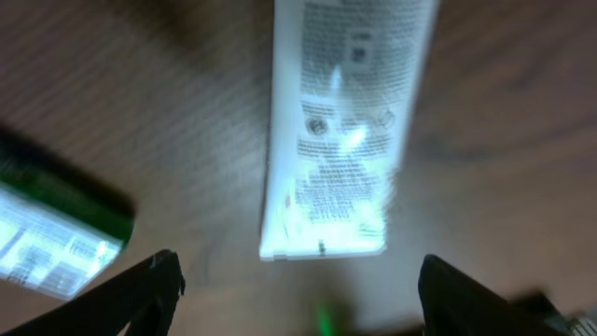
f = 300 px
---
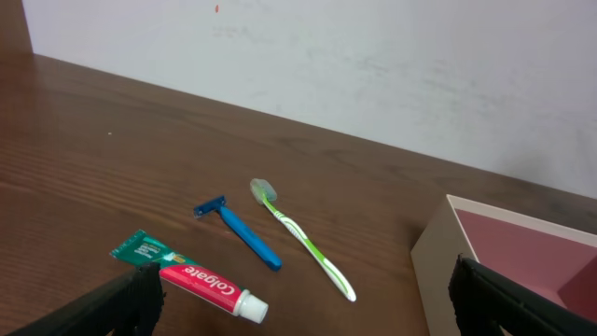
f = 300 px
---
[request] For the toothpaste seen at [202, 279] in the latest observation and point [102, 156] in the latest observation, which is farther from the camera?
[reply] point [102, 156] in the latest observation
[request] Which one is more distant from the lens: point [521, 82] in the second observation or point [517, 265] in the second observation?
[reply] point [521, 82] in the second observation
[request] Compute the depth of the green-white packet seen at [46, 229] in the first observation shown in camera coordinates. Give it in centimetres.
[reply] 13.7
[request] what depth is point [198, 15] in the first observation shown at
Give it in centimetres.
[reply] 11.8
